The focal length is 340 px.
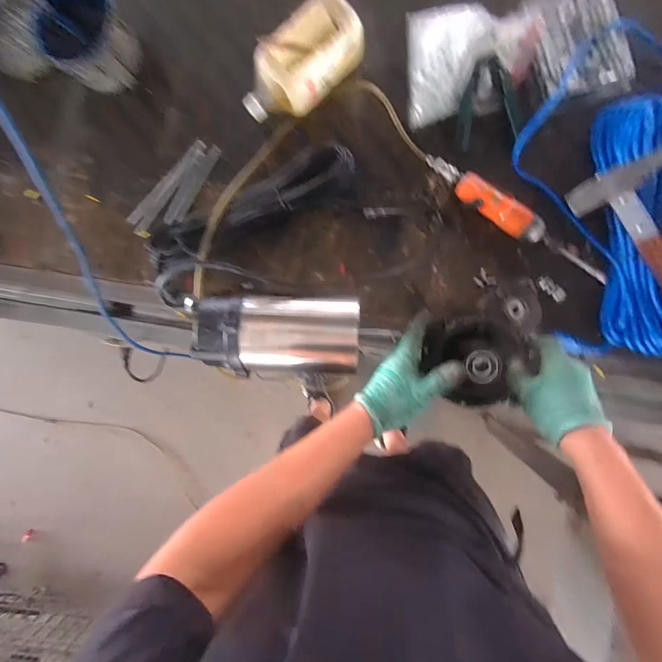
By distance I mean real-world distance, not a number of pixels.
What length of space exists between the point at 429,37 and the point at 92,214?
2.076 ft

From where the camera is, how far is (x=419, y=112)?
0.56 metres

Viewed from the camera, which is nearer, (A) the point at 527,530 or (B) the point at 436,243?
(B) the point at 436,243

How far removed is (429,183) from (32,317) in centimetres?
85.0

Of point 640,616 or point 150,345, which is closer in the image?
point 640,616

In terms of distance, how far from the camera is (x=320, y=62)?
524 mm

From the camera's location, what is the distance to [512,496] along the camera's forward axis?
1201mm

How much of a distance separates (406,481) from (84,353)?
1.57 meters

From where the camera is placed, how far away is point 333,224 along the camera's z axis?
1.919 feet

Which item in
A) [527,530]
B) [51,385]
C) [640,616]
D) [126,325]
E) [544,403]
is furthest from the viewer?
[51,385]

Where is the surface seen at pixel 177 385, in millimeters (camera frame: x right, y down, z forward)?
(-782, 275, 1743)

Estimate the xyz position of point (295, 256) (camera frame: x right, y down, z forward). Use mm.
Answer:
(-62, -129, 592)

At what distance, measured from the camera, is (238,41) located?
2.090 ft

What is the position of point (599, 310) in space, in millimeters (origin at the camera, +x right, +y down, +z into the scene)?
(412, -31, 524)

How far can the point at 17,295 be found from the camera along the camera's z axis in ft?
2.34

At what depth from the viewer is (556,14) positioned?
0.53m

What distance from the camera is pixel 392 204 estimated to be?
22.68 inches

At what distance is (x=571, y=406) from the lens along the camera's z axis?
14.99 inches

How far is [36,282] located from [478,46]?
3.046ft

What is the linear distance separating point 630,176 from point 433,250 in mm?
274

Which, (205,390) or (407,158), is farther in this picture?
(205,390)

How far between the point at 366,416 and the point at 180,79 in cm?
68.1

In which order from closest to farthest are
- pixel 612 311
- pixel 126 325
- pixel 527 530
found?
pixel 612 311
pixel 126 325
pixel 527 530
